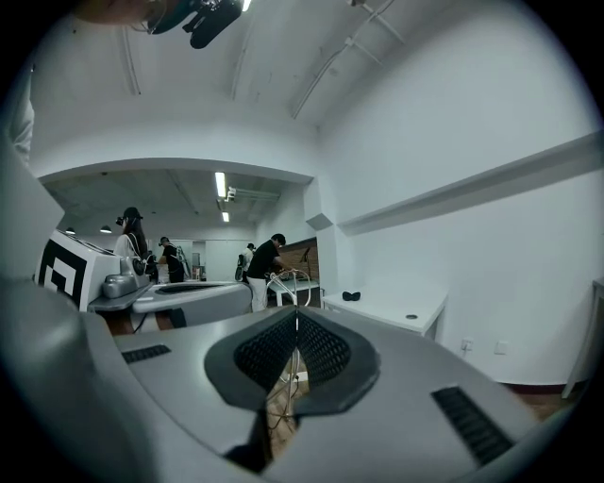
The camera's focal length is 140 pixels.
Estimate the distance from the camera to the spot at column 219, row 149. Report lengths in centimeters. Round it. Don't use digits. one hundred thirty centimetres
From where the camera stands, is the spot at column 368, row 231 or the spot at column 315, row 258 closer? the spot at column 368, row 231
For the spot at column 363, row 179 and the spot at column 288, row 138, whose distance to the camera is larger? the spot at column 288, row 138
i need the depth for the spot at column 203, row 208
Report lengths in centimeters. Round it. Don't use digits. five hundred sixteen centimetres
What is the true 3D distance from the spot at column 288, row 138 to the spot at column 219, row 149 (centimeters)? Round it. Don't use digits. ninety-three centimetres
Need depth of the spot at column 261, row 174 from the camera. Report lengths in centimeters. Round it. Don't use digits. one hundred sixty-five centimetres
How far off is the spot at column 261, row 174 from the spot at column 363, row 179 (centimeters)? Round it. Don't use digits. one hundred eighteen centimetres
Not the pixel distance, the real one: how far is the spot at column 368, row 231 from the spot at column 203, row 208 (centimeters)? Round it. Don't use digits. six hundred fifteen centimetres
